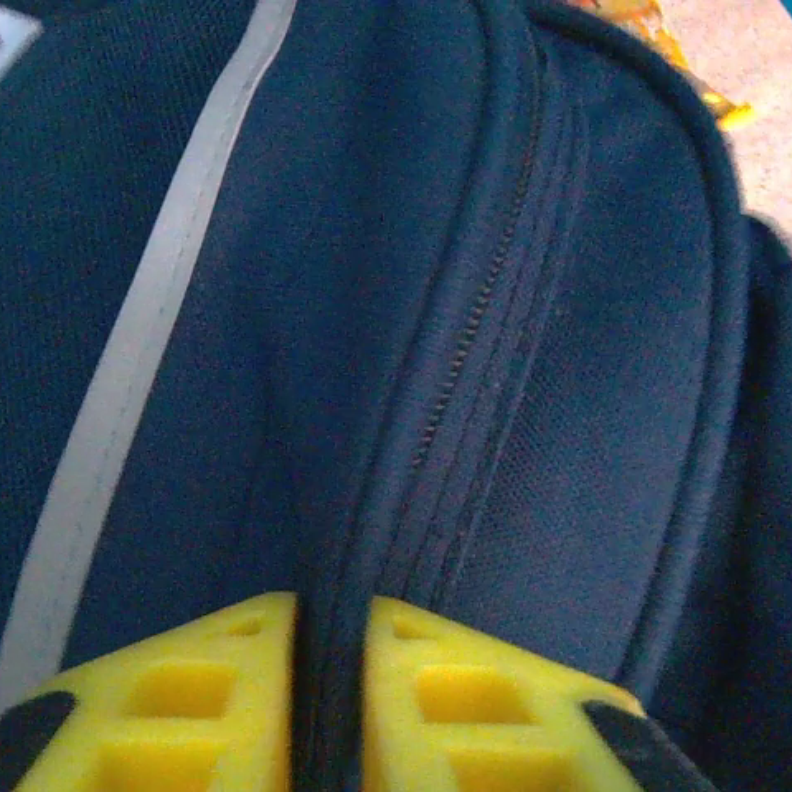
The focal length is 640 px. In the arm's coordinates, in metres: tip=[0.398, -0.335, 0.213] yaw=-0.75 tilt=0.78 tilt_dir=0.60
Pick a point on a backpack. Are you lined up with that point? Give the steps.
Backpack: at (198, 306)
Where the gripper would land if lowered vertically: (327, 631)
Gap right in the picture ~ -0.021 m
Gap up in the picture ~ 0.054 m
Picture right, in the arm's axes = (cos(yaw), sin(yaw)) = (cos(-0.75), sin(-0.75)) = (0.732, -0.682)
Picture up, in the arm's axes = (-sin(yaw), cos(yaw)) = (0.682, 0.732)
Move = gap right * picture right + gap up * picture up = -0.021 * (0.732, -0.682) + 0.054 * (0.682, 0.732) = (0.021, 0.054) m
Target = tip + move = (0.398, -0.335) + (0.021, 0.054) = (0.419, -0.281) m
Distance to move = sqrt(0.021**2 + 0.054**2) = 0.058 m
Lined up (within 0.02 m)? 0.058 >= 0.02, so no
